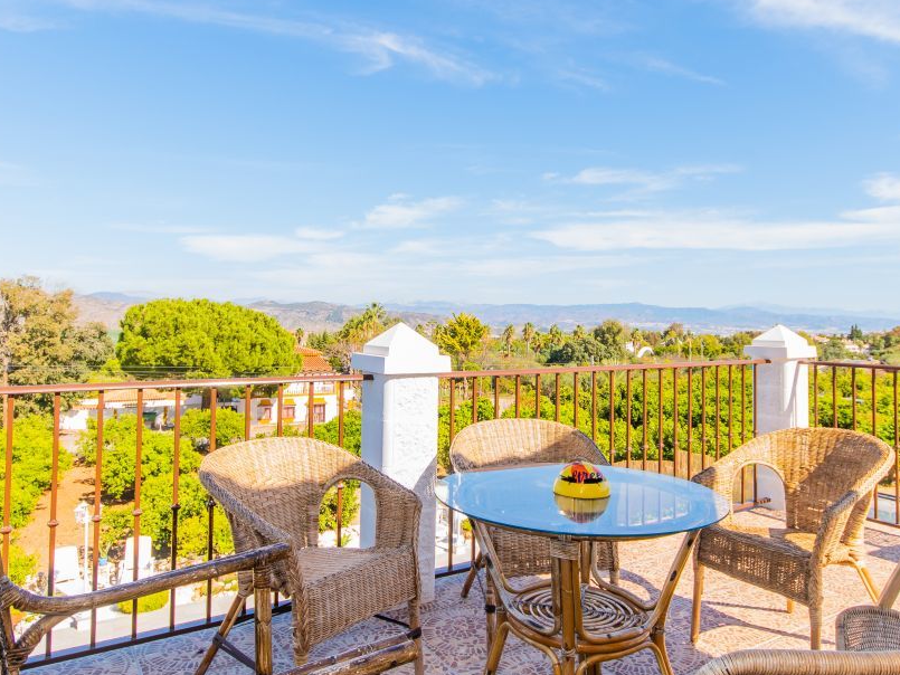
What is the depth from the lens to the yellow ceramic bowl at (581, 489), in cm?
226.0
